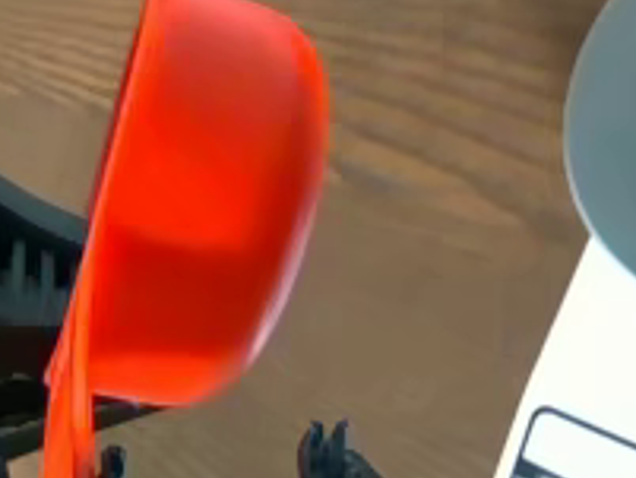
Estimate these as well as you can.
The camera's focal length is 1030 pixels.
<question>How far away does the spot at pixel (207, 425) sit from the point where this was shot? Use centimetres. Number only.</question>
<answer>43.4</answer>
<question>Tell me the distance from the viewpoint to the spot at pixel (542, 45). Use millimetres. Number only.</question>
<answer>395</answer>
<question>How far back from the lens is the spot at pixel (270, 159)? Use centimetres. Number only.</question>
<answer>13.4</answer>
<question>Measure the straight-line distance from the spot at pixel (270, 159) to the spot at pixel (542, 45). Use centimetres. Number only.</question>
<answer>28.2</answer>
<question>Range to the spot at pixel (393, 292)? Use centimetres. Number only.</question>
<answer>39.7</answer>
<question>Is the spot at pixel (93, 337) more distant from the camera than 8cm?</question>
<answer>yes</answer>
